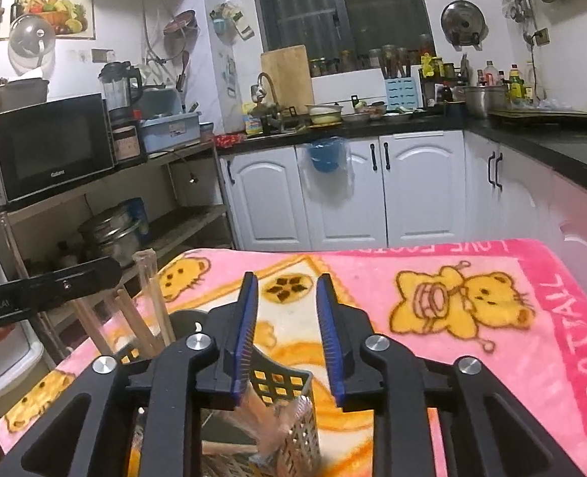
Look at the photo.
Prompt: Depth estimate for pixel (x=441, y=1), please. Report lengths in cm. Roughly is fine.
Response: Somewhere near 132 centimetres.

Prompt: Depth estimate for pixel (x=451, y=73), please. Report lengths in cm. Roughly is fine.
Response: Somewhere near 145 centimetres.

Prompt: Depth estimate for pixel (x=236, y=353), please. Report lengths in cm. Roughly is fine.
Response: Somewhere near 8 centimetres.

Prompt: Depth estimate for pixel (x=263, y=390), please. Report lengths in cm. Roughly is fine.
Response: Somewhere near 22 centimetres.

Prompt: Depth estimate for pixel (x=493, y=218), please. Report lengths in cm. Roughly is fine.
Response: Somewhere near 95 centimetres.

Prompt: Depth estimate for pixel (x=470, y=18), please. Report lengths in cm. Roughly is fine.
Response: Somewhere near 126 centimetres.

Prompt: How far back from the lens is pixel (x=128, y=154)? Report lengths in cm. Roughly is fine.
Response: Its depth is about 103 centimetres.

